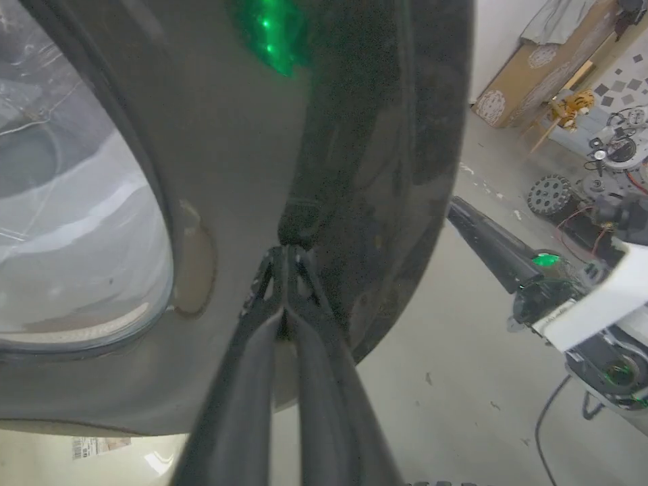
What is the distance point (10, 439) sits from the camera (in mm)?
398

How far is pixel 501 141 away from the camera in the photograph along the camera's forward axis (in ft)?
7.744

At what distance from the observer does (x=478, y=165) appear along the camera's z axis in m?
1.947

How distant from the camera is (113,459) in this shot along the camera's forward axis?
0.443 m

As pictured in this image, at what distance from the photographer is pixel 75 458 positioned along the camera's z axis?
0.423 m

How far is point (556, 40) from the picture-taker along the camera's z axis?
6.757 ft

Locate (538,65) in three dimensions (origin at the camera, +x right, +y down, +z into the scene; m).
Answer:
(1.411, -1.175, 2.231)

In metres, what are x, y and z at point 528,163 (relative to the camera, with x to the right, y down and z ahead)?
(1.309, -0.516, 2.220)

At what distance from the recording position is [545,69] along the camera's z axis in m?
2.206

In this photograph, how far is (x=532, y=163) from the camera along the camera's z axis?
2.248 metres

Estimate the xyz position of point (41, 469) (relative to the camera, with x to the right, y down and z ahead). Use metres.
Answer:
(-0.379, 0.307, 0.397)

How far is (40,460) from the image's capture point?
40.2cm
